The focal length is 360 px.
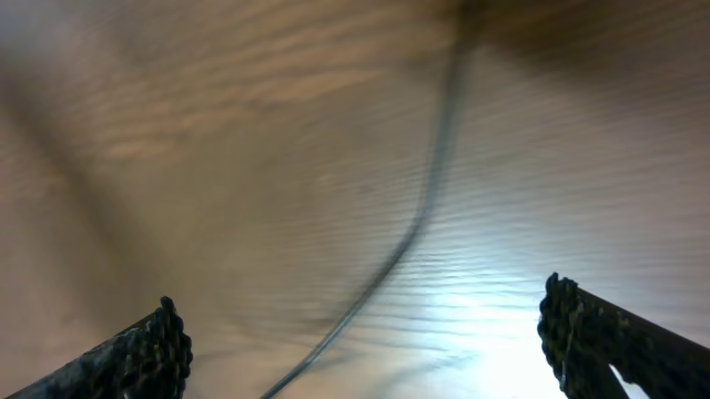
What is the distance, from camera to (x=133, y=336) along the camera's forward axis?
0.078 meters

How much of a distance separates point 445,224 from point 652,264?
0.327 ft

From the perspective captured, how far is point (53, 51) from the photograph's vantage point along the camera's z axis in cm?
34.1

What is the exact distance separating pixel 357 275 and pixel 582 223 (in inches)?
5.31

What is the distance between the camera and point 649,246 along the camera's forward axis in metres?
0.170

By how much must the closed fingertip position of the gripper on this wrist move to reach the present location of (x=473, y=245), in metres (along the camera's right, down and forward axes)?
(0.070, -0.008, 0.111)

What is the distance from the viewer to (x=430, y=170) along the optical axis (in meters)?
0.208

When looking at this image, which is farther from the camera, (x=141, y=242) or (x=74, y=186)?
(x=74, y=186)

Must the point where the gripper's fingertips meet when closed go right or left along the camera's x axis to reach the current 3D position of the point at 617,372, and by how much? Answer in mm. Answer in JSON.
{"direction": "right", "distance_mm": 49}

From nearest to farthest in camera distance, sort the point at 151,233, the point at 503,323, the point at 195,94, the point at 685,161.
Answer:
1. the point at 685,161
2. the point at 503,323
3. the point at 195,94
4. the point at 151,233

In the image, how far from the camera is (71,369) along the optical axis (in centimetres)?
6.5

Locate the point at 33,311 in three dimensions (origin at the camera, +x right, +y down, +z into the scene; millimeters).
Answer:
(-409, 147, 459)

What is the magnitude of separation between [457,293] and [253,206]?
15.6 cm

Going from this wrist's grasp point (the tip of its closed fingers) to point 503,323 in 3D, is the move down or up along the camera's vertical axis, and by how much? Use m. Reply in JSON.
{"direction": "down", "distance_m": 0.038}

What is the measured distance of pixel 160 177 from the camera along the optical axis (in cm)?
30.9

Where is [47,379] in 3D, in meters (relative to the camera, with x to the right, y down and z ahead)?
(-0.053, 0.032, 0.062)

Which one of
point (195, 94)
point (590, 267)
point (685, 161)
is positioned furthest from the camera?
point (195, 94)

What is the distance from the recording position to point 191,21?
0.264 metres

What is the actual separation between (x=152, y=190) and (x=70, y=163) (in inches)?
4.85

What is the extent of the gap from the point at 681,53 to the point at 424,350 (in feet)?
0.665

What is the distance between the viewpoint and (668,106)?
0.519 feet

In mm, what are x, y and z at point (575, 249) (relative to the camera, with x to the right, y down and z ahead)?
(115, 27, 184)

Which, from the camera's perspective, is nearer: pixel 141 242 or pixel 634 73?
pixel 634 73

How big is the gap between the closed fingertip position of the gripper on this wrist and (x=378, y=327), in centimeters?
15.9

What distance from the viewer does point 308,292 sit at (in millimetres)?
264

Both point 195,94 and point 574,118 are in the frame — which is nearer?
point 574,118
